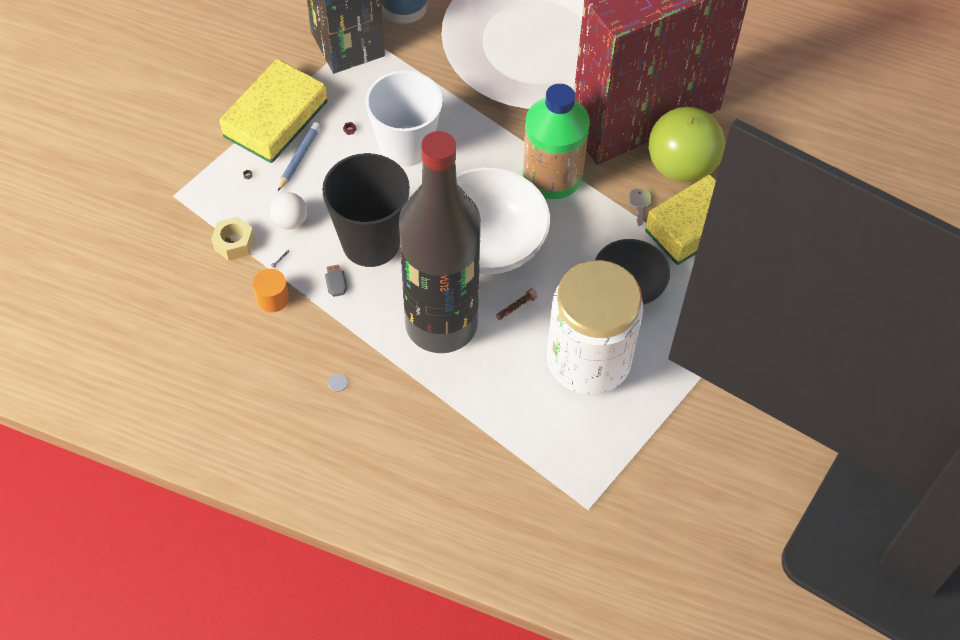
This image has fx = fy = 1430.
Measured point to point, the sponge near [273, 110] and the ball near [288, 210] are 0.14 m apart.
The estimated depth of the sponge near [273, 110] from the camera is 1.58 m.
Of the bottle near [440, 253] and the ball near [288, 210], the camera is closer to the bottle.
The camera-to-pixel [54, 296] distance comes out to 1.50 m.
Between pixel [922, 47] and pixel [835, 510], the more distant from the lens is pixel [922, 47].
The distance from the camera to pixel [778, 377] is 1.25 m.
